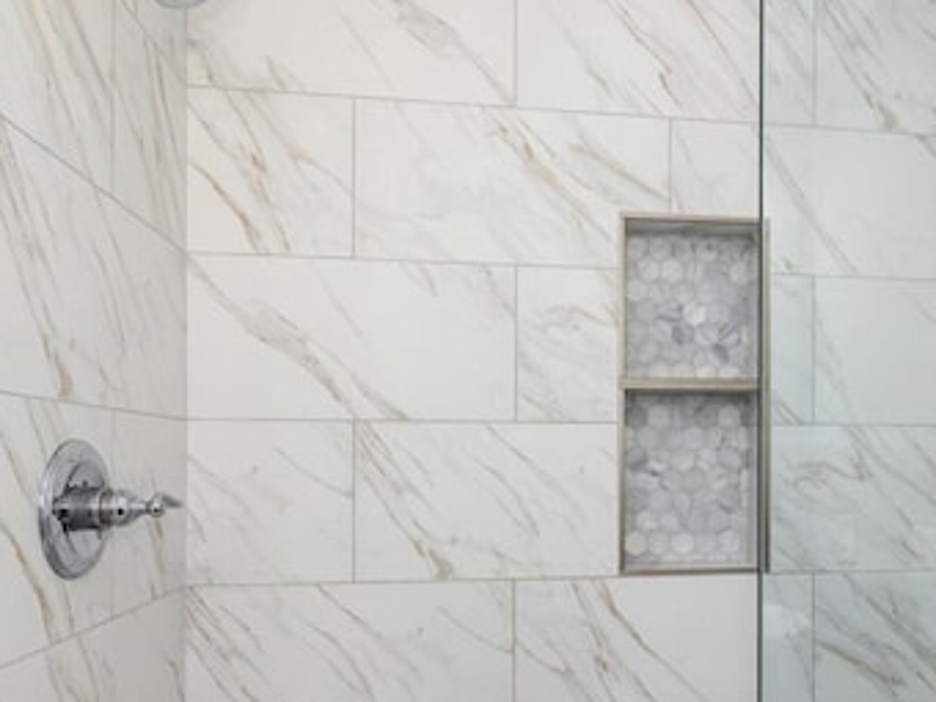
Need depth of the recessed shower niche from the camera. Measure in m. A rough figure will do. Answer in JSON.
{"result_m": 2.0}
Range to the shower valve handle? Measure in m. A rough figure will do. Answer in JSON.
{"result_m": 1.3}
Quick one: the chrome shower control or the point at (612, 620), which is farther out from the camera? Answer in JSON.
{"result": "point at (612, 620)"}
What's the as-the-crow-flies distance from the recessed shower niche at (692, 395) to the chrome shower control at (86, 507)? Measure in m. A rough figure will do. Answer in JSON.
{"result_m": 1.0}
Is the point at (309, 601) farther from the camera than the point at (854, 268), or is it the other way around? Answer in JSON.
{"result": "point at (309, 601)"}
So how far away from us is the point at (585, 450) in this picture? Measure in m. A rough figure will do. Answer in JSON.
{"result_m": 1.9}
